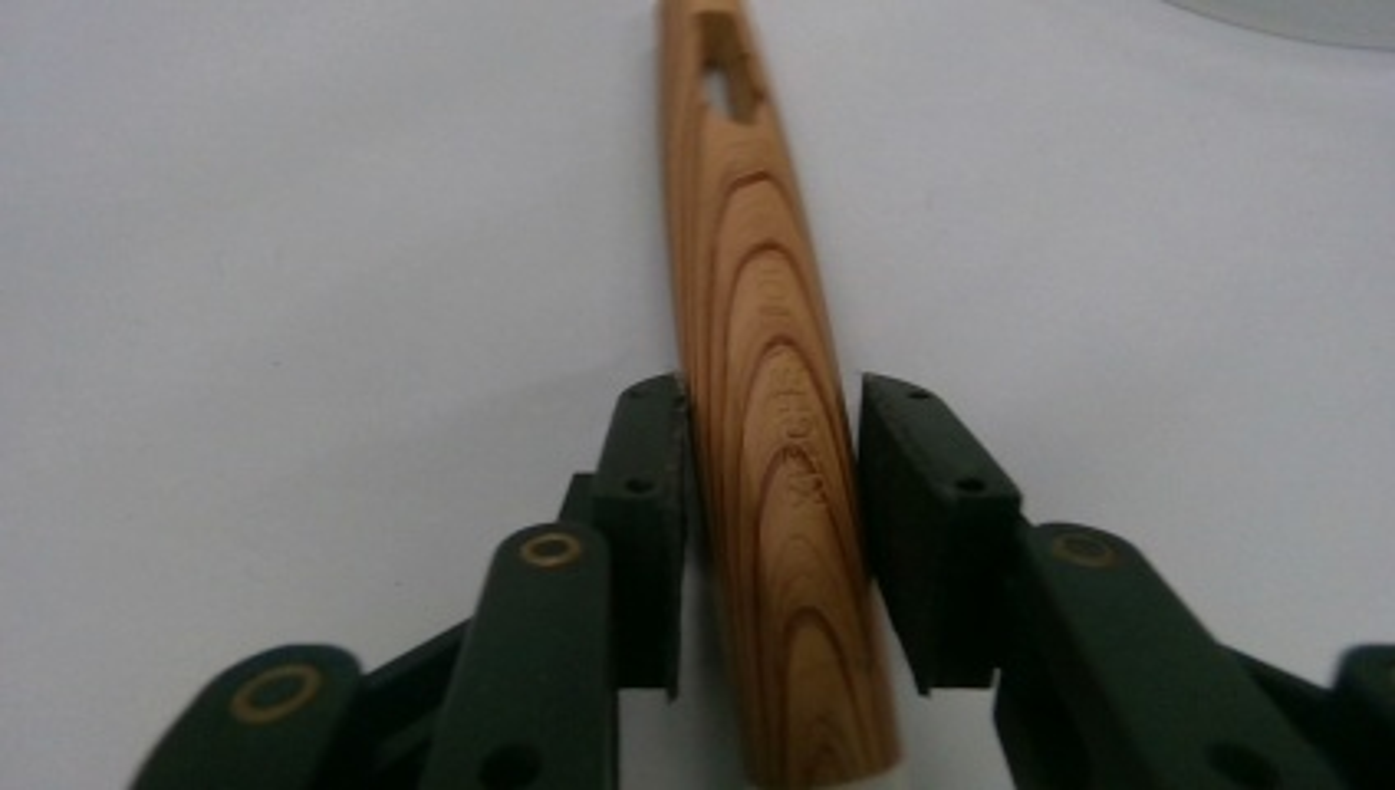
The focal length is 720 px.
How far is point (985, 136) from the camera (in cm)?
12.5
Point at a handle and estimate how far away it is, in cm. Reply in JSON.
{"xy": [774, 478], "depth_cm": 8.5}
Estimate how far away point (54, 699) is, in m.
0.104
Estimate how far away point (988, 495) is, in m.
0.069
